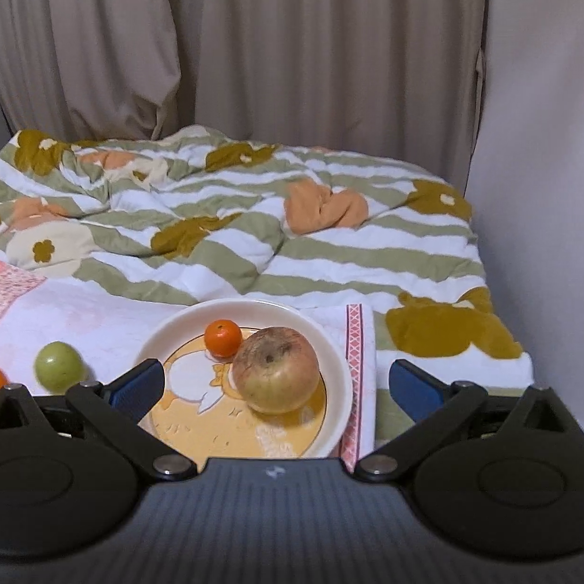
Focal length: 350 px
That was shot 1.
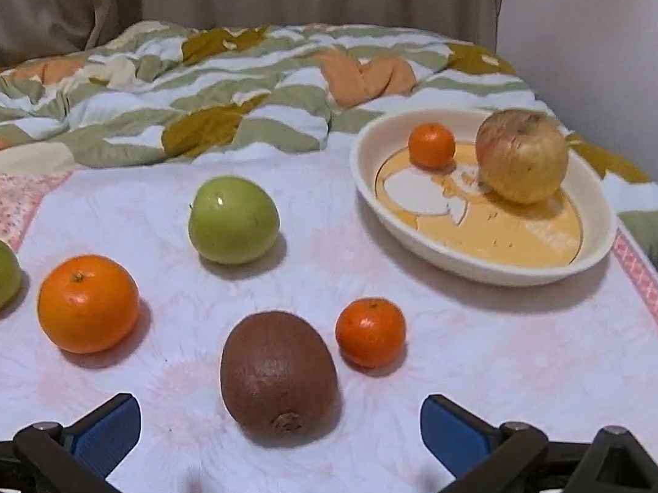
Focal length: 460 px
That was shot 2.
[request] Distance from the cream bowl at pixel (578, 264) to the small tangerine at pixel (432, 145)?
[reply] 147 mm
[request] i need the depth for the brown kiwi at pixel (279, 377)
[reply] Roughly 194 mm.
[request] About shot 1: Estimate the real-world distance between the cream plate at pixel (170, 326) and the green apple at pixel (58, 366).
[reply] I get 124 mm.
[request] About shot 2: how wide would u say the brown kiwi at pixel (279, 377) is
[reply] I'd estimate 52 mm.
